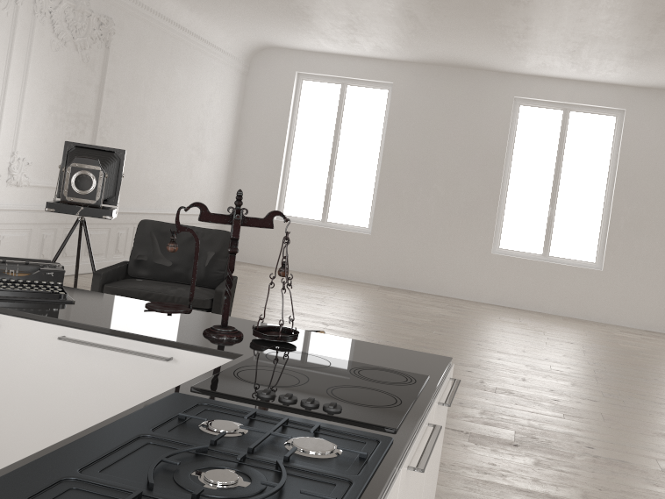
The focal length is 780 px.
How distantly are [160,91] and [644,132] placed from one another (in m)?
7.50

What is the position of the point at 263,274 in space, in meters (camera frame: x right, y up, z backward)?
(-1.07, -0.39, -12.27)

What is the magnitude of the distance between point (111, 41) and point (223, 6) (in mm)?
2135

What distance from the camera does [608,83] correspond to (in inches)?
478

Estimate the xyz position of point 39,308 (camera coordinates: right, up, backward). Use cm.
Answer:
(-96, -19, -262)

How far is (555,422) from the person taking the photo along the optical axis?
566 centimetres

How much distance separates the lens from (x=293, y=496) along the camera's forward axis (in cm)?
133

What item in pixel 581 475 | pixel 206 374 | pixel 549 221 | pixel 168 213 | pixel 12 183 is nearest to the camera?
pixel 206 374

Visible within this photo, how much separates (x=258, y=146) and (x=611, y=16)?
6.94 m

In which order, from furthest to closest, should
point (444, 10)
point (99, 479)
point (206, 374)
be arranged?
1. point (444, 10)
2. point (206, 374)
3. point (99, 479)

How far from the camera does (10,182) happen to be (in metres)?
8.01

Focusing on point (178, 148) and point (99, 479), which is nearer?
point (99, 479)

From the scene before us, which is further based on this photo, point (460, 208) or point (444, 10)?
point (460, 208)

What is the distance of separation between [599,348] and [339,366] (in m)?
7.94

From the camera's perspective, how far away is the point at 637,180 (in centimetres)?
1214

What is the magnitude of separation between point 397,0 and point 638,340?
5767 millimetres

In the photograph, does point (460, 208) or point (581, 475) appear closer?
point (581, 475)

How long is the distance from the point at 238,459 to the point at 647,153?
39.3ft

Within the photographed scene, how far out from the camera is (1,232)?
8.06m

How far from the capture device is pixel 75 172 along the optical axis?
629cm

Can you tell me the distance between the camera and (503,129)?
1261cm

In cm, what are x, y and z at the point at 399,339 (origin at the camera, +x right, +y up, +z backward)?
(70, -94, -817)

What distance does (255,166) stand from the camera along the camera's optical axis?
538 inches
